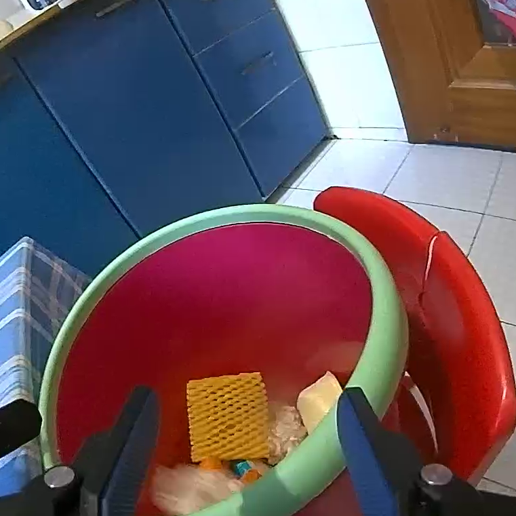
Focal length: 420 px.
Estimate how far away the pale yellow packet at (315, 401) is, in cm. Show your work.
Physical size ≈ 5.6 cm
Endpoints: (301, 419), (335, 377)
Apparent size = √((335 − 301)² + (419 − 377)²) = 54 px
Depth = focal length × physical size ÷ apparent size = 420 × 5.6 ÷ 54 = 43.6 cm
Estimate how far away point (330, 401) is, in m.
0.401
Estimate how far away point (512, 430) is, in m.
0.188
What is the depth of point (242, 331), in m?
0.378
